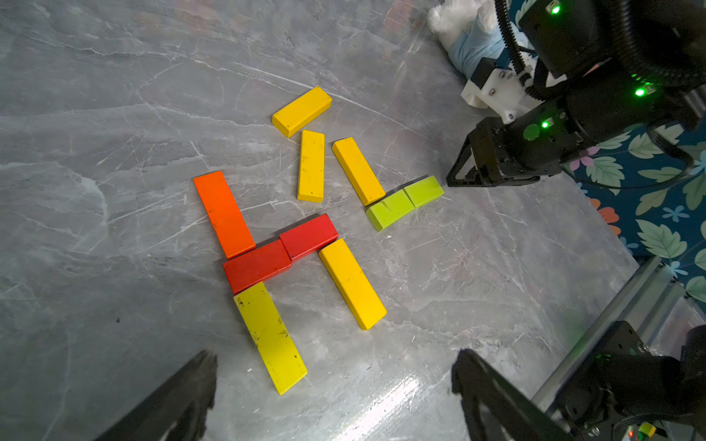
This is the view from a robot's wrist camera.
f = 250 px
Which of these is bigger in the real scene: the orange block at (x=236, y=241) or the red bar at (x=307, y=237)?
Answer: The orange block.
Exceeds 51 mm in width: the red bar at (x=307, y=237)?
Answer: Nope.
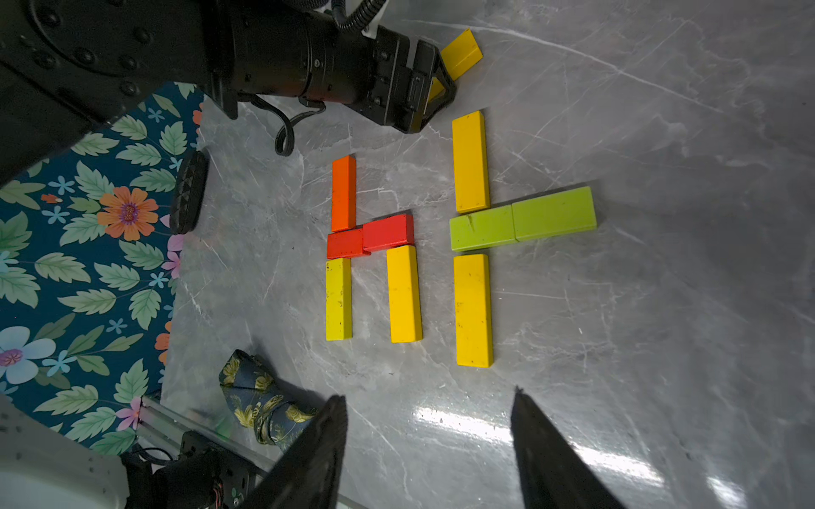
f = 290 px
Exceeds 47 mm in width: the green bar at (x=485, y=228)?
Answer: Nope.
